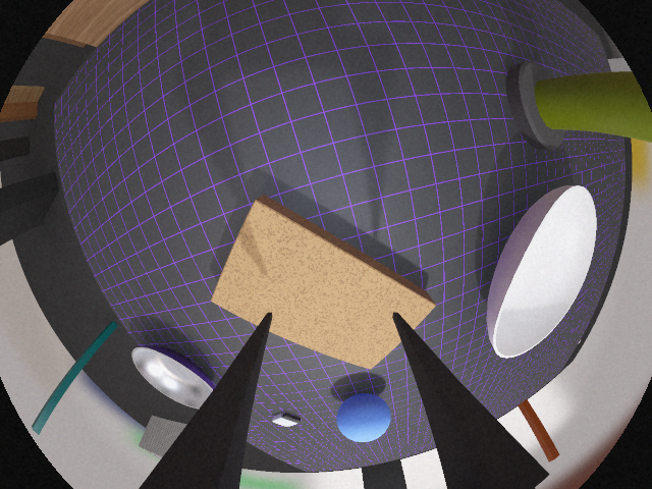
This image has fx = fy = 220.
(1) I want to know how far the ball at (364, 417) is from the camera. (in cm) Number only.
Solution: 18.4
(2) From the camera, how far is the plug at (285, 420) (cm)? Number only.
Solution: 24.7
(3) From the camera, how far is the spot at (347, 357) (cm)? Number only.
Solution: 17.4
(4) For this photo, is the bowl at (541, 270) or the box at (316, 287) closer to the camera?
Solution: box
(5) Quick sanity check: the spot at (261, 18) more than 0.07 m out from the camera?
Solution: Yep
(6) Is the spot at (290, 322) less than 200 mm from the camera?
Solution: Yep
